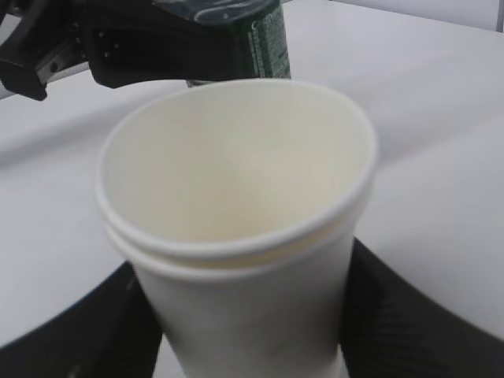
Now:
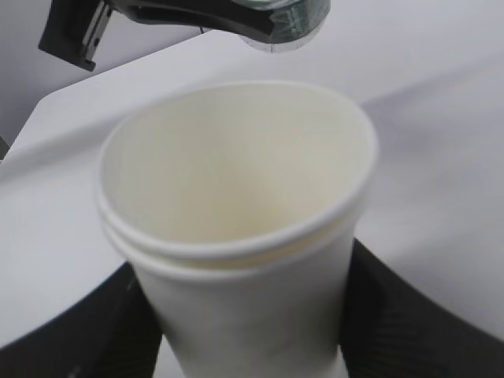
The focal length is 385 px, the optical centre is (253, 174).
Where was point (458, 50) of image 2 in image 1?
[393, 63]
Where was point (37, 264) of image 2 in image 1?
out of view
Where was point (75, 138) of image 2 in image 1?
[14, 147]
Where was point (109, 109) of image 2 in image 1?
[52, 119]
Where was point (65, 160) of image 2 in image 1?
[2, 169]
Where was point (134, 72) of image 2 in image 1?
[78, 83]
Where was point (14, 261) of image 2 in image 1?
out of view
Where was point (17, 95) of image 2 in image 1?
out of view
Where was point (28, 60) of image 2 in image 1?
out of view
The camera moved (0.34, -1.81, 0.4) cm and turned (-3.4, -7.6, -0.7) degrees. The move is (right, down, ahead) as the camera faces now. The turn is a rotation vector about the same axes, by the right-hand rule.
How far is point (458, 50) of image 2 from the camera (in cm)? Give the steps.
Same point in image 1: (393, 63)
Lens distortion: small
With the camera's turn undone = (393, 63) rotated by (3.4, 7.6, 0.7) degrees = (459, 32)
Disparity in y = 32 − 50 = -18 px
Pixels from centre = 32 − 174 = -142 px
Depth = (focal length × move down − pixels from centre × move ahead) / disparity = (385 × (-1.81) − (-142) × 0.4) / (-18) = (-696.85 − (-56.8)) / (-18) = -640.05 / (-18) = 35.6 cm
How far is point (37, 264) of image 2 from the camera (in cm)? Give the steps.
Same point in image 1: out of view, so can't triangulate
Depth ≈ 30.0 cm
